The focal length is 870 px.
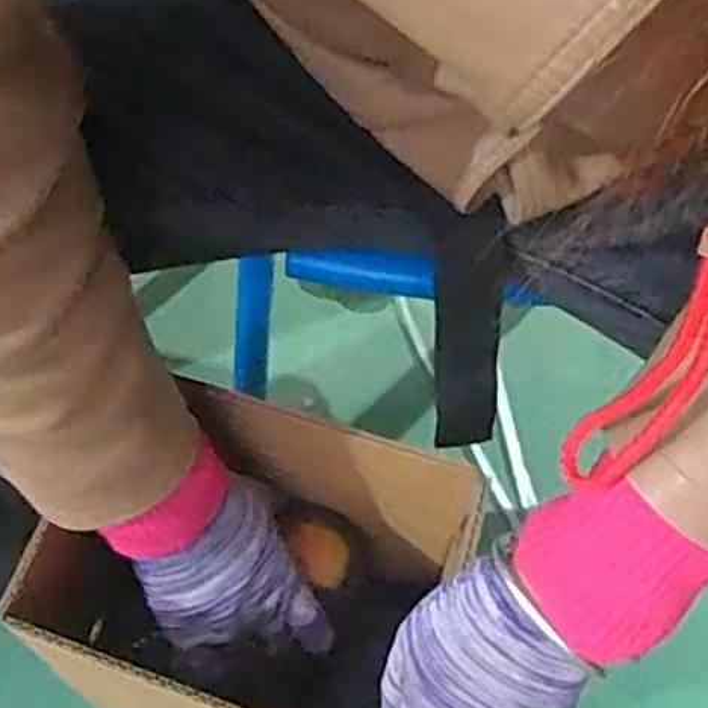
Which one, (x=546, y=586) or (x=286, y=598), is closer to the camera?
(x=546, y=586)

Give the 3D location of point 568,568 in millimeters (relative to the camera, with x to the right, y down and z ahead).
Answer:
(79, 80, 322)

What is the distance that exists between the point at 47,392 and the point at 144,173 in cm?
10.4

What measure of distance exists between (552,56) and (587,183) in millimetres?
201

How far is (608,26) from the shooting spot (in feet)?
0.523

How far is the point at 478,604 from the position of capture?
34.3 cm

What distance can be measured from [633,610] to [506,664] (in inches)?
2.17

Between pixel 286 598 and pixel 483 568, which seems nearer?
pixel 483 568

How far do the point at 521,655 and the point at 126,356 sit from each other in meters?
0.193

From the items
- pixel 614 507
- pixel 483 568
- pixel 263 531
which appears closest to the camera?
pixel 614 507

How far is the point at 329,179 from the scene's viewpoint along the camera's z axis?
1.238 ft

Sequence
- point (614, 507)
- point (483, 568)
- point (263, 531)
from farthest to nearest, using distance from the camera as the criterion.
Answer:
point (263, 531), point (483, 568), point (614, 507)

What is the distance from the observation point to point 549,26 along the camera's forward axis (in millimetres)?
165

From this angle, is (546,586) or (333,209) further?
(333,209)

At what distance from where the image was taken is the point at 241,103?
368 millimetres

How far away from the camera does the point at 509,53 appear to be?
17.4 cm

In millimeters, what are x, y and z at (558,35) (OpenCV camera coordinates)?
(37, -58, 165)

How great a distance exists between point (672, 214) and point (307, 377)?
0.464 m

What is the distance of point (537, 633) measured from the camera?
33.0 centimetres

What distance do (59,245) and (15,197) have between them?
32 millimetres

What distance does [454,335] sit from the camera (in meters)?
0.395

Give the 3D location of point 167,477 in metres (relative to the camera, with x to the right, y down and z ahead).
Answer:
(-0.086, 0.056, 0.390)

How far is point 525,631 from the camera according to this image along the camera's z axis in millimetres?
330
